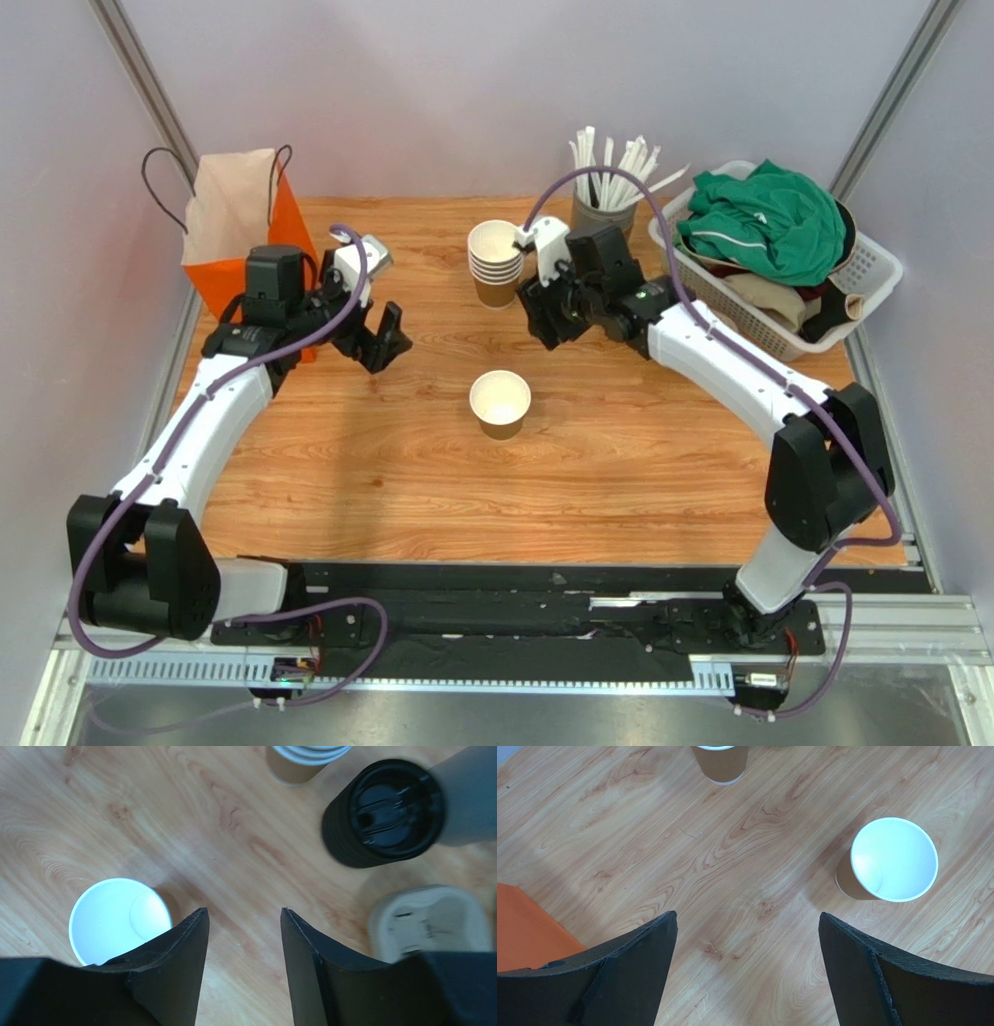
Question: At what distance from the camera does the beige pulp cup carrier at (429,918) appear? Answer in a sentence.
Answer: Its depth is about 0.278 meters.

Question: Is the tool tip left of the beige pulp cup carrier at (429,918)? (yes/no)
Answer: Yes.

